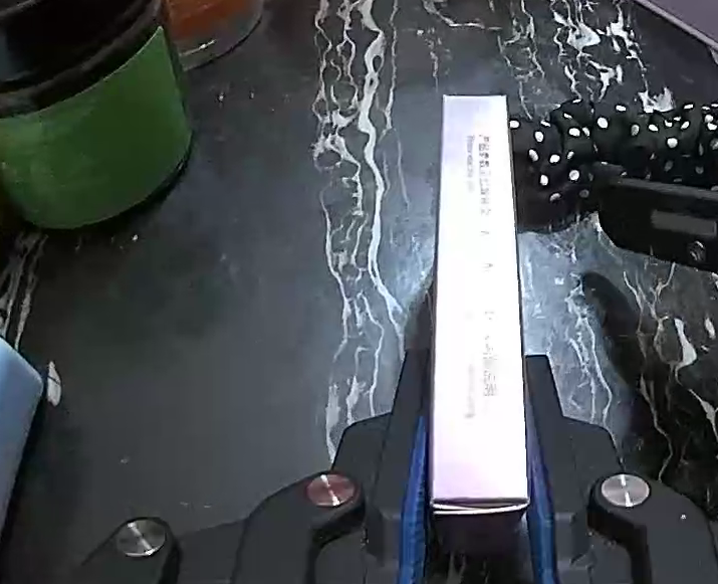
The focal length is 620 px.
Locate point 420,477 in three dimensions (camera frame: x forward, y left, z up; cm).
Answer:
(9.1, -0.9, -2.9)

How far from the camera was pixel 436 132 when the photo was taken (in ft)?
0.65

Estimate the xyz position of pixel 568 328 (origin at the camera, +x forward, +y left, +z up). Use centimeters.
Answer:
(15.8, -5.5, -1.0)

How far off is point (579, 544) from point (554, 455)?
0.02 metres

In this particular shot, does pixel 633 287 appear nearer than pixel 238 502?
No

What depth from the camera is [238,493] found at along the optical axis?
139 millimetres

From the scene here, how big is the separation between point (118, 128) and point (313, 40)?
10.0 cm

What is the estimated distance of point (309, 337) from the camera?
16.0 cm

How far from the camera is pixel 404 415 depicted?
0.337 feet

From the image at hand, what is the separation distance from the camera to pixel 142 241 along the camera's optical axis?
0.18 m

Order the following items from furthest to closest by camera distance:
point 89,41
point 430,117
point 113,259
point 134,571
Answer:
point 430,117, point 113,259, point 89,41, point 134,571

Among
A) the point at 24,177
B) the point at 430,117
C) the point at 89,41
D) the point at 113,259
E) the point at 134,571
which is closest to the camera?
the point at 134,571

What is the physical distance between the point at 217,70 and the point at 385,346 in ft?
0.42

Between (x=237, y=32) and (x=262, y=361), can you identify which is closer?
(x=262, y=361)

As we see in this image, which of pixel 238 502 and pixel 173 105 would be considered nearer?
pixel 238 502

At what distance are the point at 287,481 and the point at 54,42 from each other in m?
0.12

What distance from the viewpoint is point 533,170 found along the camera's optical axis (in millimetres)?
170

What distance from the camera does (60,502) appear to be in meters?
0.14

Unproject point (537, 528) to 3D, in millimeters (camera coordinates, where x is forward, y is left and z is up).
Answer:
(80, -24, -34)

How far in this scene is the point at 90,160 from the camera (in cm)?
15.6

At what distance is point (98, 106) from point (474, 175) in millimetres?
98

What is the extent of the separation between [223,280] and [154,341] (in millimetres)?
26

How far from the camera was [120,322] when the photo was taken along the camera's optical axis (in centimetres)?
16.4
